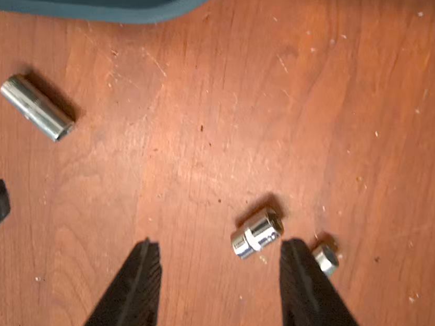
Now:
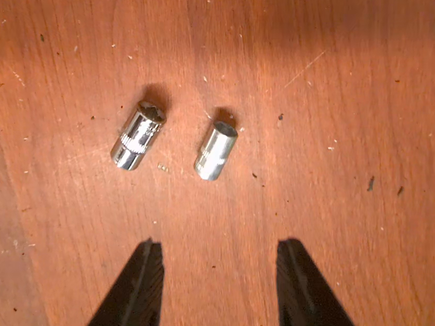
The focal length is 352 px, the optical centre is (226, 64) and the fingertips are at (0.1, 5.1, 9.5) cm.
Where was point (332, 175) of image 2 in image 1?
[405, 320]
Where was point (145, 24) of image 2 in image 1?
[289, 149]
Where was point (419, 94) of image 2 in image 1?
out of view
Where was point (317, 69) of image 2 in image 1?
[421, 235]
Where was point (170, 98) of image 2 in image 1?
[288, 211]
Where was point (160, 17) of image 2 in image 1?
[304, 148]
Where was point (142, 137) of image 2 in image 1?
[263, 238]
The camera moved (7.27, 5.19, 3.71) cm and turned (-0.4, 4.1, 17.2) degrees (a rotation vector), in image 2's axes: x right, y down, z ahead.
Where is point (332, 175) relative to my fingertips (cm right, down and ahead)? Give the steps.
Match in image 1: (405, 320)
Lens distortion: small
With the camera's turn undone = (405, 320) rotated by (0.4, -4.1, -17.2) degrees = (437, 249)
Disparity in x = 437 - 332 = 105 px
Pixels from centre = 437 - 226 = 211 px
Depth = (focal length * move right - pixels from centre * move ahead) / disparity = (352 * 7.27 - 211 * 3.71) / 105 = (2559.04 - 782.81) / 105 = 1776.23 / 105 = 16.9 cm
Right of the camera: about 5.1 cm
Down from the camera: about 5.0 cm
Offset = (right, down, depth) - fingertips = (5.1, 5.0, 16.9) - (0.1, 5.1, 9.5) = (5.0, -0.1, 7.4) cm
Between the fingers? no
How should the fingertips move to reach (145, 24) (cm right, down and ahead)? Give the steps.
Match in image 1: (289, 149)
Lens distortion: small
With the camera's turn undone = (289, 149) rotated by (0.4, -4.1, -17.2) degrees = (285, 127)
Disparity in x = 285 - 145 = 140 px
Pixels from centre = 285 - 226 = 59 px
Depth = (focal length * move right - pixels from centre * move ahead) / disparity = (352 * 7.27 - 59 * 3.71) / 140 = (2559.04 - 218.89) / 140 = 2340.15 / 140 = 16.7 cm
Right of the camera = (x - centre x) * depth / focal length = (145 - 226) * 16.7 / 352 = -3.8 cm
Down from the camera = (y - centre y) * depth / focal length = (24 - 64) * 16.7 / 352 = -1.9 cm
Offset = (right, down, depth) - fingertips = (-3.8, -1.9, 16.7) - (0.1, 5.1, 9.5) = (-3.9, -7.0, 7.2) cm
Between the fingers? no
